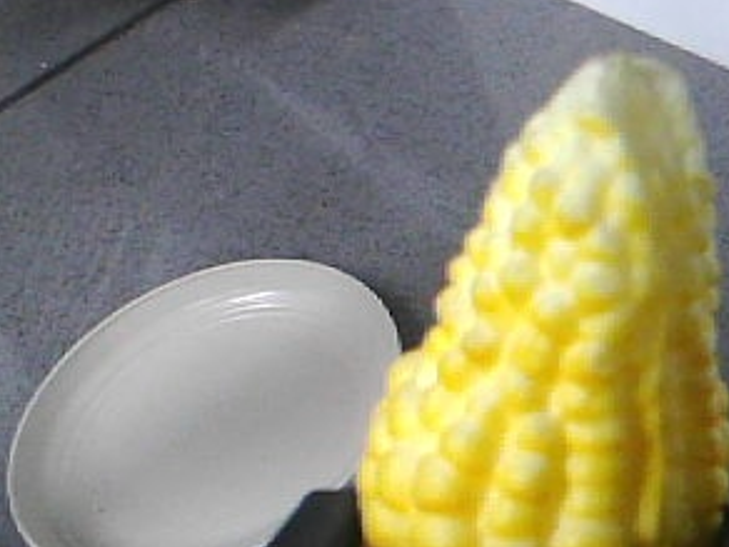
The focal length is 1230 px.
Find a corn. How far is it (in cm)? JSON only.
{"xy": [543, 480], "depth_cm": 9.8}
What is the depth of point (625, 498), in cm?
10.0
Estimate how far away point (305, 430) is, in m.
0.617
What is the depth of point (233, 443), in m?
0.622
